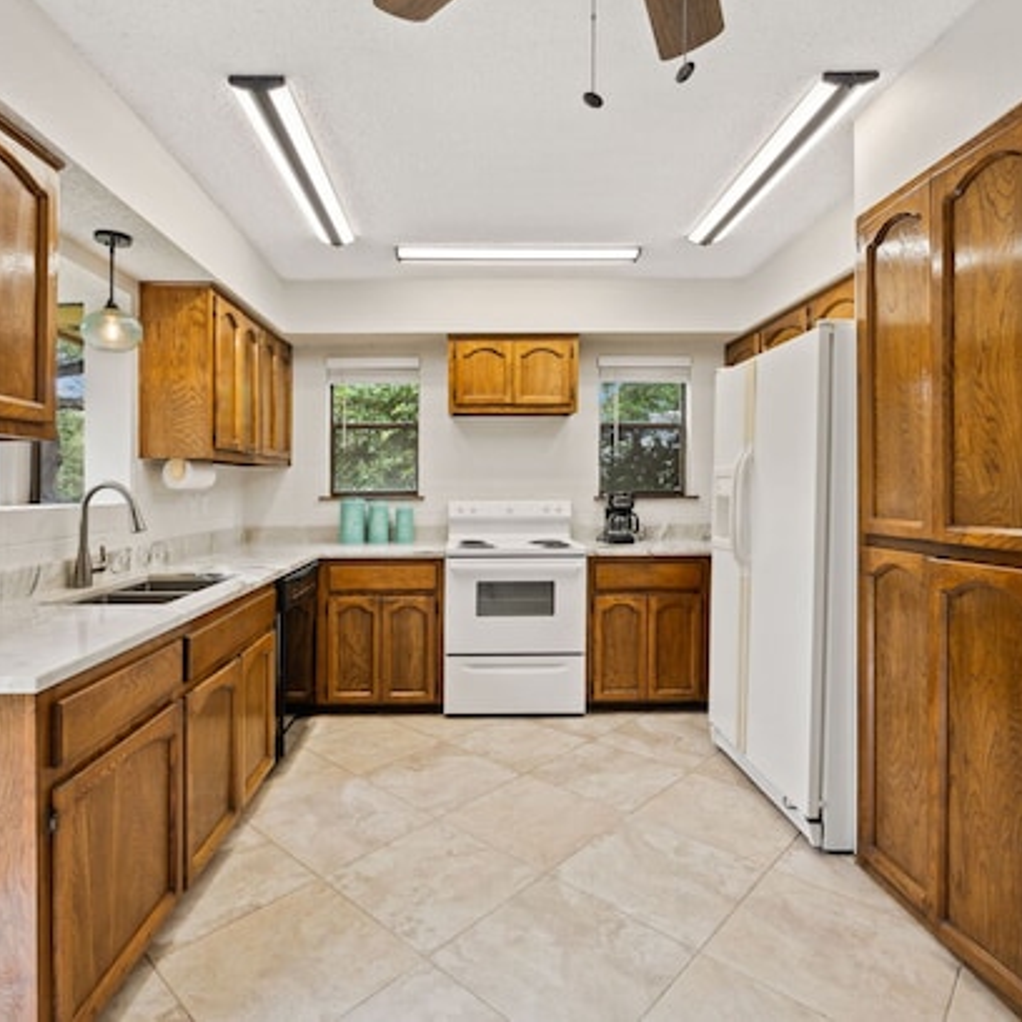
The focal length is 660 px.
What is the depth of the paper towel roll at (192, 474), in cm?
313.7
